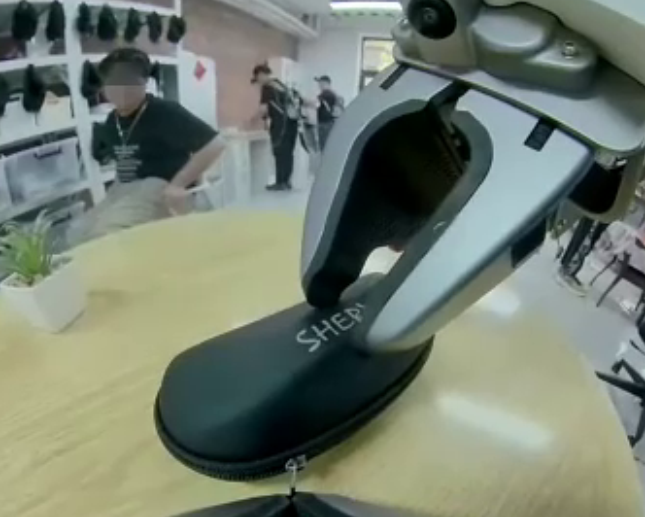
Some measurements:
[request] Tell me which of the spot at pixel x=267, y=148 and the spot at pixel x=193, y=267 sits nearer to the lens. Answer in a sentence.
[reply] Checking the spot at pixel x=267, y=148 against the spot at pixel x=193, y=267, the one with less depth is the spot at pixel x=193, y=267.
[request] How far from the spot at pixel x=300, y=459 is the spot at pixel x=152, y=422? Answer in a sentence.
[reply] Taking depth into account, the spot at pixel x=152, y=422 and the spot at pixel x=300, y=459 are 9.1 centimetres apart.
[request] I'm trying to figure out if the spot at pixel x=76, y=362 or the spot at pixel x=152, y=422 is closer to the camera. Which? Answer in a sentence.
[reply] Weighing the spot at pixel x=76, y=362 against the spot at pixel x=152, y=422 for camera distance, the nearer is the spot at pixel x=152, y=422.
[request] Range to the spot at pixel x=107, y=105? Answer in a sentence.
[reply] As far as I can tell, the spot at pixel x=107, y=105 is 186.9 centimetres from the camera.
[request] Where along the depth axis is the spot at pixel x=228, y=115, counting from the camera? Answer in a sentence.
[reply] In this image, the depth of the spot at pixel x=228, y=115 is roughly 436.5 centimetres.
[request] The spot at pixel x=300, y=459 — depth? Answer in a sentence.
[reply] From where the picture was taken, the spot at pixel x=300, y=459 is about 8.8 centimetres away.
